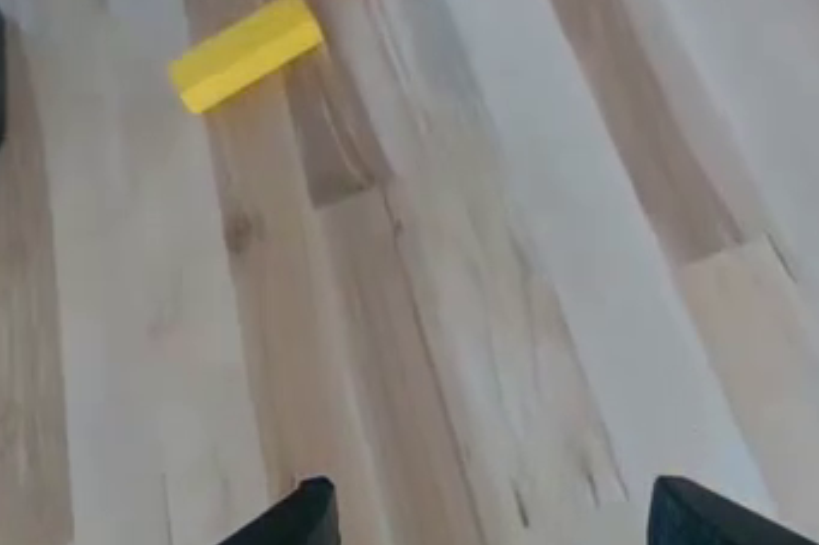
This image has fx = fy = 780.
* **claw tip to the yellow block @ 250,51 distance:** 33.3 centimetres
